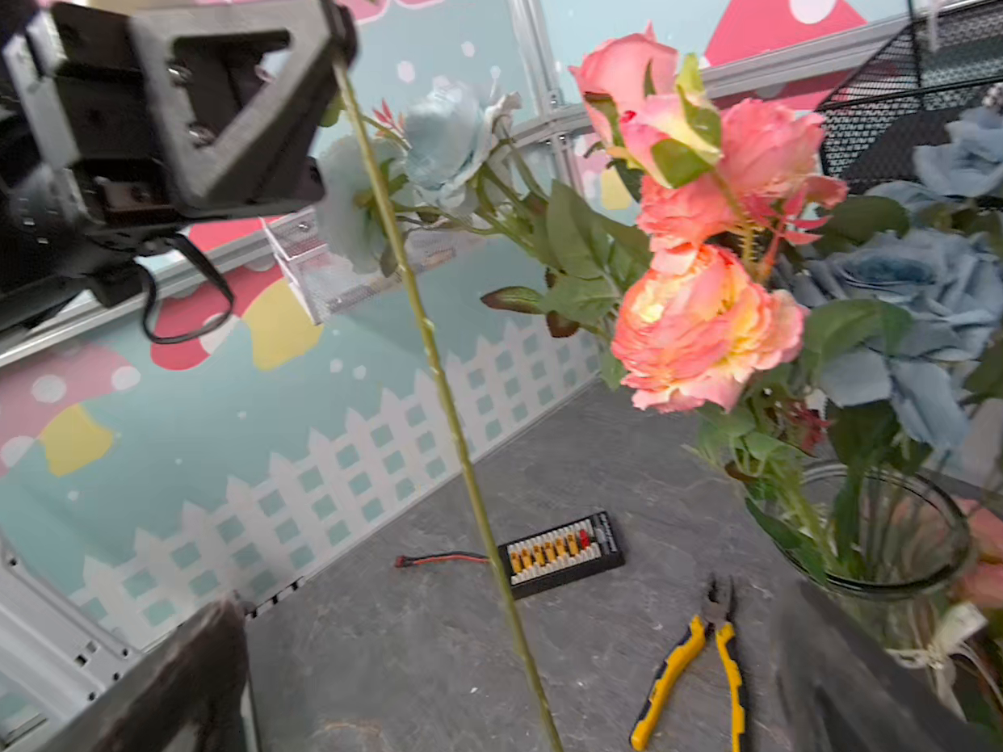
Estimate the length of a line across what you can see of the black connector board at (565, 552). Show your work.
True size ≈ 13.5 cm
Opposite edges: (506, 573), (616, 536)
Size in pixels = sqrt((616 - 506)^2 + (573 - 536)^2) = 116 px
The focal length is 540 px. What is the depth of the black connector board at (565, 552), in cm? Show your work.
Distance = focal length * true size / size in pixels = 540 * 13.5 / 116 = 62.8 cm
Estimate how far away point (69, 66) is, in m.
0.180
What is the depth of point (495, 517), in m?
0.750
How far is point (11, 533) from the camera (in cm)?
64.9
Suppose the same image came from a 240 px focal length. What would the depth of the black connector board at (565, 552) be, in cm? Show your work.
Distance = focal length * true size / size in pixels = 240 * 13.5 / 116 = 27.9 cm
